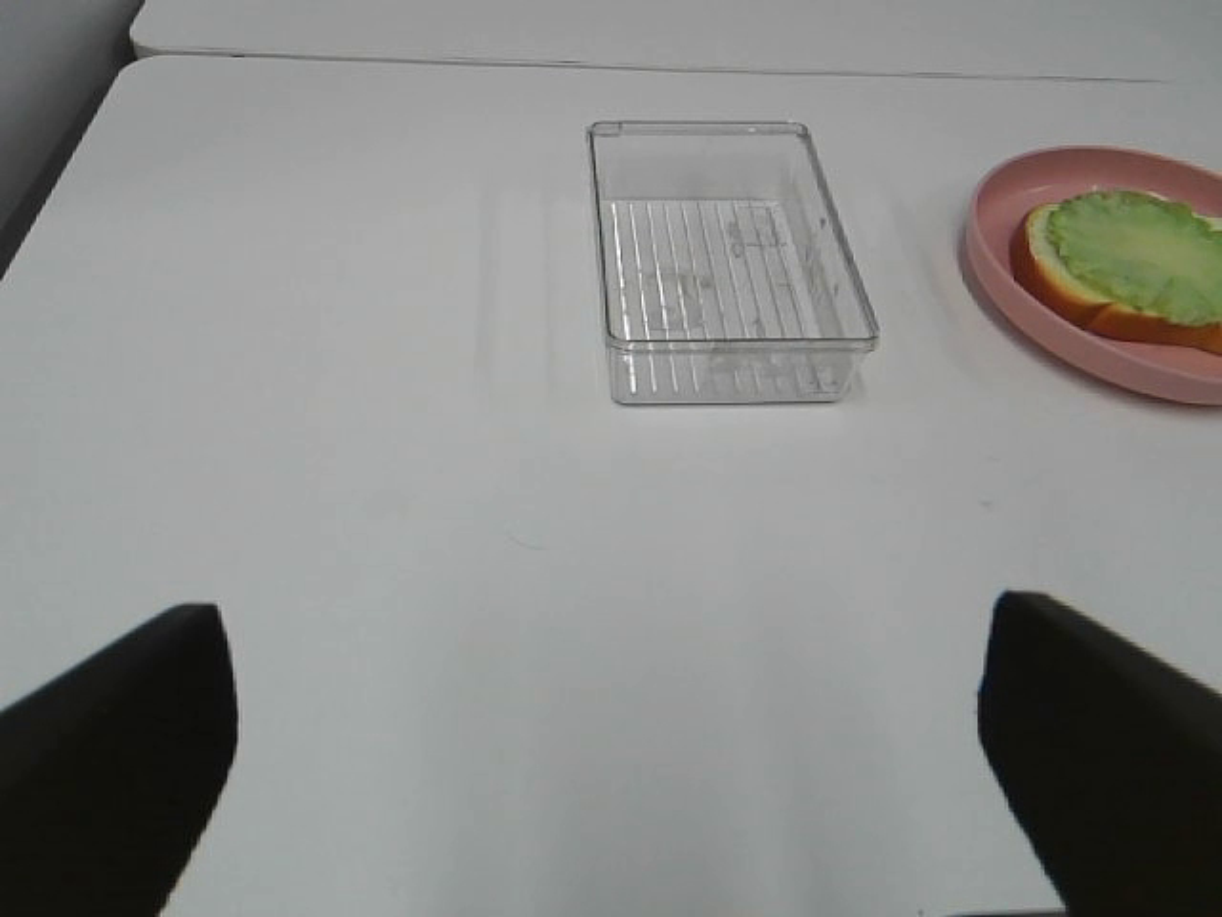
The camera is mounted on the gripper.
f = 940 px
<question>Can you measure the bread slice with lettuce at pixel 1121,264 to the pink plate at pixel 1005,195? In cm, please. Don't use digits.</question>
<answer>Nine centimetres.</answer>
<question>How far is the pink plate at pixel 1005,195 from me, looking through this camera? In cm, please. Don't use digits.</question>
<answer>Fifty-eight centimetres.</answer>
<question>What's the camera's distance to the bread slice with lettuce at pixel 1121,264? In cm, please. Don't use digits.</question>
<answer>Fifty-one centimetres.</answer>
